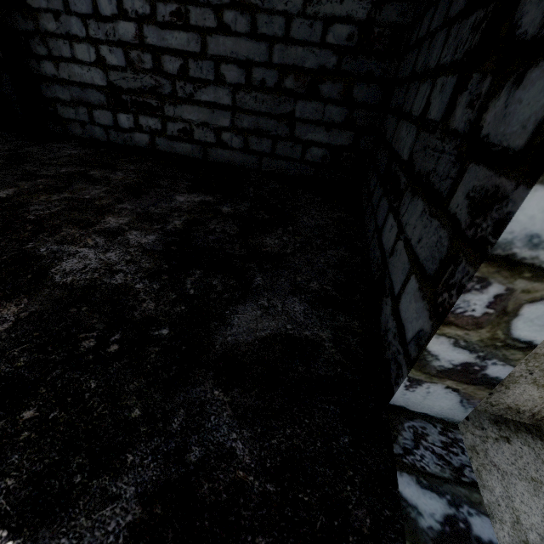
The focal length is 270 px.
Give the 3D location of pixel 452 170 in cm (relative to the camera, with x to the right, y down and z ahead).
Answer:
(74, -42, 112)

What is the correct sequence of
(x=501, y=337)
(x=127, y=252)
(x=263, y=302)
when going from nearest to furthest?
(x=501, y=337)
(x=263, y=302)
(x=127, y=252)

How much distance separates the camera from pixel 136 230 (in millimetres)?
2217

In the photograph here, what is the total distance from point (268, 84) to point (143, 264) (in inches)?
117

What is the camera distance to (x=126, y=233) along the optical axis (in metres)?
2.16

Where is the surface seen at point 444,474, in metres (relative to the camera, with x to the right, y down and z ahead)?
(0.65, 0.76, 1.02)

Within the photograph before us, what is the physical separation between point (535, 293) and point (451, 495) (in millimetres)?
759

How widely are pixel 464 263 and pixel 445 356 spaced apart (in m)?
0.36

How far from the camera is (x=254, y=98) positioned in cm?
358

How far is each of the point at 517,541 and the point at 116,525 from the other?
4.16 feet

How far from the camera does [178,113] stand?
3896 millimetres

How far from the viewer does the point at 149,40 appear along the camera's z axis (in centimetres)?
350

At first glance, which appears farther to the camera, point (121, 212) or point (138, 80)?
point (138, 80)

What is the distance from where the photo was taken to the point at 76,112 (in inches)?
166

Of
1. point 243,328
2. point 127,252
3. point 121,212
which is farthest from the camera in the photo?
point 121,212

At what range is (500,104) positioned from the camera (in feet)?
2.91

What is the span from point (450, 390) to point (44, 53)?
6008mm

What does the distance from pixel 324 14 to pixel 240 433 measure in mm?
4047

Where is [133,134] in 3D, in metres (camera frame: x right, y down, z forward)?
(-2.15, -2.12, 4.21)

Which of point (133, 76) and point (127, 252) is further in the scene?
point (133, 76)

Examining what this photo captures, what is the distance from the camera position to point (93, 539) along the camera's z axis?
0.77 meters

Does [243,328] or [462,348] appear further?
[243,328]

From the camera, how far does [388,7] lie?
2867mm
